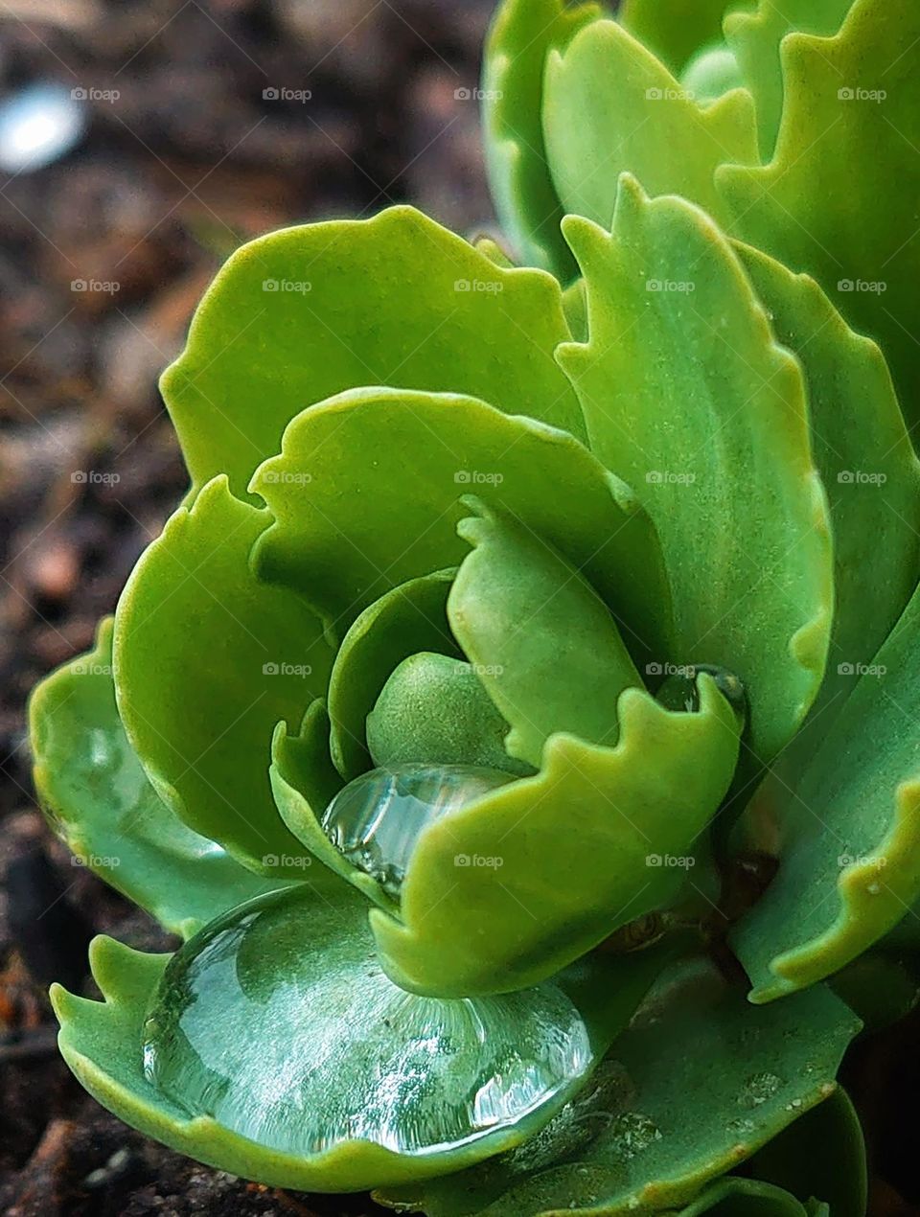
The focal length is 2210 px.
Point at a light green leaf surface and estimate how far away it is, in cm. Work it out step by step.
Location: (708, 449)
Edges: (626, 181), (792, 736)
Span in pixels = √((792 − 626)² + (736 − 181)²) = 579 px
Physical span ≈ 1.4 cm
Depth = focal length × physical span / span in pixels = 2210 × 1.4 / 579 = 5.3 cm
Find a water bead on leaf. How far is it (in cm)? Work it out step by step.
Location: (345, 1042)
Edges: (151, 1009), (582, 1075)
Span in pixels = √((582 − 151)² + (1075 − 1009)²) = 436 px
Physical span ≈ 1.1 cm
Depth = focal length × physical span / span in pixels = 2210 × 1.1 / 436 = 5.6 cm
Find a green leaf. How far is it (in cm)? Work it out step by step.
Location: (265, 983)
Edges: (61, 1032), (601, 1051)
Span in pixels = √((601 − 61)² + (1051 − 1032)²) = 540 px
Physical span ≈ 1.3 cm
Depth = focal length × physical span / span in pixels = 2210 × 1.3 / 540 = 5.3 cm
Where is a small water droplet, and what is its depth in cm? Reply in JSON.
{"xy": [398, 813], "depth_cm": 5.1}
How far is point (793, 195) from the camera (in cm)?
5.8
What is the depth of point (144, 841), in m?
0.064
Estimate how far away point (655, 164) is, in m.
0.061
